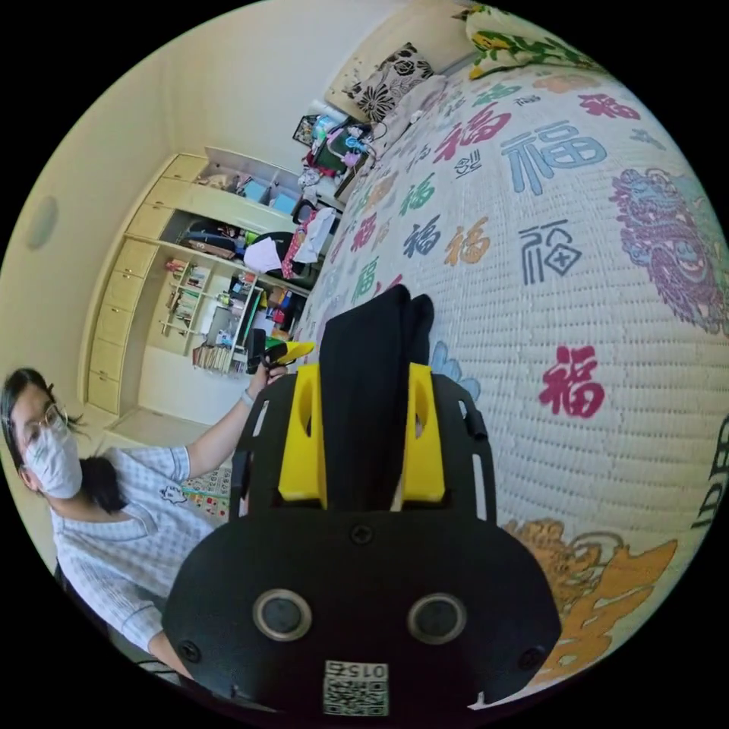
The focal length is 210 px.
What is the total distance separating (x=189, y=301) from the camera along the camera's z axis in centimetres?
198.5

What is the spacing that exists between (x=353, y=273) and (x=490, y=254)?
37.3 centimetres

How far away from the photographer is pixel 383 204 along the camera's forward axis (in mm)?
459

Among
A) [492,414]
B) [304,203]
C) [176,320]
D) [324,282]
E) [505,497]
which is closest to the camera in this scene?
[505,497]

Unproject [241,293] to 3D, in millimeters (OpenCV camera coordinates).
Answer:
(-1362, -855, 2118)

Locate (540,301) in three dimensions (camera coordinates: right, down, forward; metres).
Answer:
(0.132, -0.049, 0.119)

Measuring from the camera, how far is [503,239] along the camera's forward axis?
0.501 feet

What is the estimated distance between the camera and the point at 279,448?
71 mm

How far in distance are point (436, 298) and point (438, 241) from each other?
0.091 m

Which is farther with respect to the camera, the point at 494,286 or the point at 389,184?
the point at 389,184

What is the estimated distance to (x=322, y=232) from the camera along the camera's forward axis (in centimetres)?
122.6

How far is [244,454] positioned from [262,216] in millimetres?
2678

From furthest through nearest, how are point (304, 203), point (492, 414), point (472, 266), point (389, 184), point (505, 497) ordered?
point (304, 203), point (389, 184), point (472, 266), point (492, 414), point (505, 497)

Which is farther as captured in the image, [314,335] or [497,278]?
[314,335]

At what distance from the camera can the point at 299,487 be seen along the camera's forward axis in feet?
0.197

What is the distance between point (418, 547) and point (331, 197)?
2.144 metres

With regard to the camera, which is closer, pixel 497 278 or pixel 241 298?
pixel 497 278

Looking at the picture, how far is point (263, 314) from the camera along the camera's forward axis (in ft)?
7.880

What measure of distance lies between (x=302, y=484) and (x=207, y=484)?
199.0cm

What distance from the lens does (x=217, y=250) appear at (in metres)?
1.759

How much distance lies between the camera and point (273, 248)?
1.537m

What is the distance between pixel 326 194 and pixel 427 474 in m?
2.130

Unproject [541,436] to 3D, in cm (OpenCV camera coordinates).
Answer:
(11.3, 4.3, 10.1)
